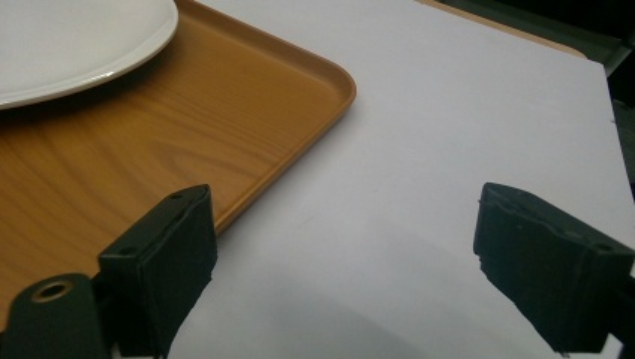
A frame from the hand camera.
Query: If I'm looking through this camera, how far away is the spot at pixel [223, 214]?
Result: 132 mm from the camera.
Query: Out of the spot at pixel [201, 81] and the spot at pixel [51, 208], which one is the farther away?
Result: It would be the spot at pixel [201, 81].
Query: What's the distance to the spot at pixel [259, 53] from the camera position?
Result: 233 mm, roughly.
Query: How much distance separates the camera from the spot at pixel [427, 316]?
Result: Estimated at 130 mm.
